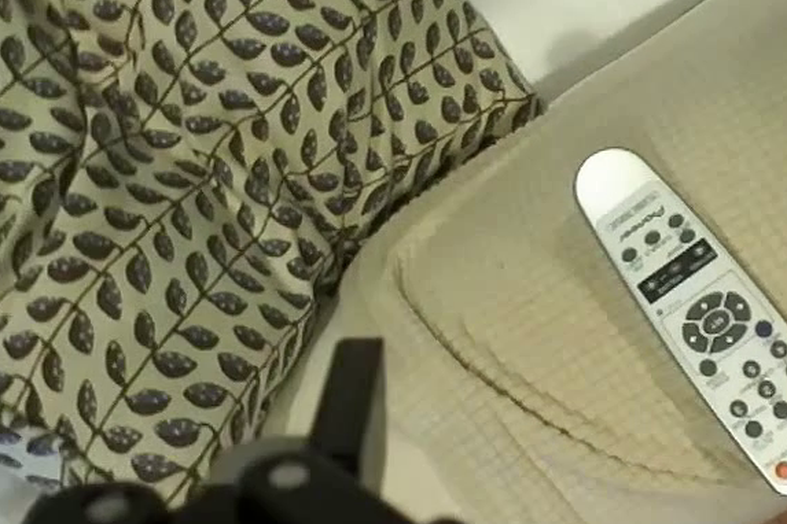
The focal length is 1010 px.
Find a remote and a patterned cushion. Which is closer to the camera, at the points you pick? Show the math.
Remote: pixel (749, 366), depth ≈ 41.6 cm
Patterned cushion: pixel (41, 72), depth ≈ 50.3 cm
Comparison: 41.6 < 50.3
Closer to the camera: remote
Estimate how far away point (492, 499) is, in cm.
45.6
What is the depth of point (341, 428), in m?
0.128
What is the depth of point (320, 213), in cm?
56.8
